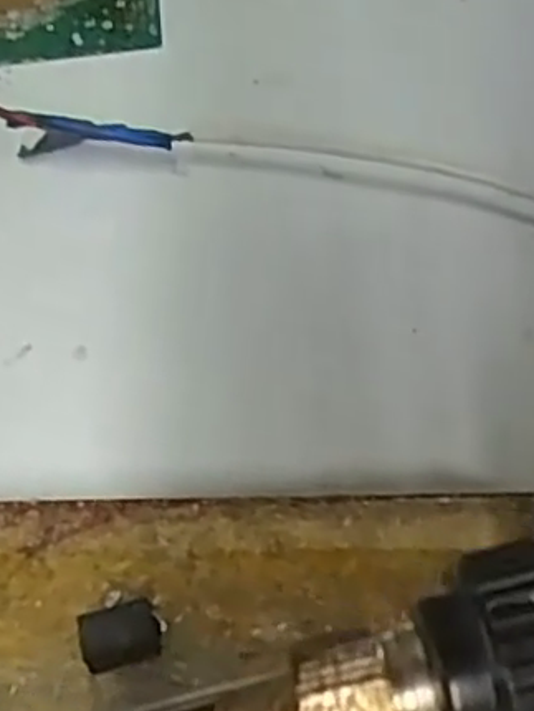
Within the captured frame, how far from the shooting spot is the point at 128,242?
281 millimetres

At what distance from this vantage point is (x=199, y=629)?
0.695 ft

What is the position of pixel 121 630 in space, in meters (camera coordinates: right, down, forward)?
(-0.029, 0.056, 0.203)

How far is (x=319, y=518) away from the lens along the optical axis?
0.729 feet

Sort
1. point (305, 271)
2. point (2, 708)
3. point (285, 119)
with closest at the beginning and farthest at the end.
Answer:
point (2, 708), point (305, 271), point (285, 119)

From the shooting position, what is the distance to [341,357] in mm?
257

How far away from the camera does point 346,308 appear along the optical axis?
0.868ft

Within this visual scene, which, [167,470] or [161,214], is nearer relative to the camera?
[167,470]

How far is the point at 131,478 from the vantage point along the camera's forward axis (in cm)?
24.2

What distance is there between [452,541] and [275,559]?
39 millimetres

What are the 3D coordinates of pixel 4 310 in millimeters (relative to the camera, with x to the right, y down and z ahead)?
(-71, -12, 270)

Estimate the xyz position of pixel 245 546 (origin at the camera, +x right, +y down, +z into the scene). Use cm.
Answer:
(-0.5, 4.2, 22.1)

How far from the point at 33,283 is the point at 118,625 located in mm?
108

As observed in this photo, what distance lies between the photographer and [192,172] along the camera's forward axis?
0.290 metres

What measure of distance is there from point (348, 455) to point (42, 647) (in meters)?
0.082

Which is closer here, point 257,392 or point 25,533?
point 25,533

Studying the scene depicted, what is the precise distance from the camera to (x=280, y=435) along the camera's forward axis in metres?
0.245

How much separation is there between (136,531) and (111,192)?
11.0 centimetres

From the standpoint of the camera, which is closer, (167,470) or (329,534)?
(329,534)

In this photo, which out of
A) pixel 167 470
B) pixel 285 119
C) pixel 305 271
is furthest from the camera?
pixel 285 119

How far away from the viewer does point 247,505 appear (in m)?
0.225

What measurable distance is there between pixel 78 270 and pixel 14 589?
9.3cm
